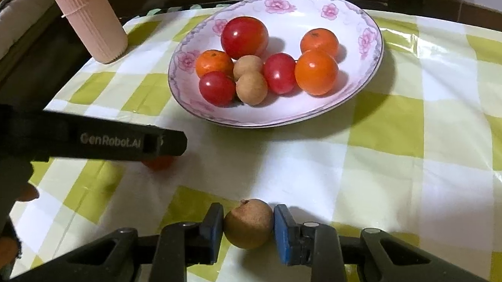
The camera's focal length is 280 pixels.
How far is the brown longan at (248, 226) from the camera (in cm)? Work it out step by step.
Actual size ≈ 2.5 cm
Edges: (248, 199), (248, 249)
Size in the image = 249 − 199 = 50 px
Depth = focal length × actual size / size in the image = 280 × 2.5 / 50 = 14.0 cm
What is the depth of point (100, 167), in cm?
23.7
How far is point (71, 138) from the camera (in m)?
0.110
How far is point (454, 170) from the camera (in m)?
0.152
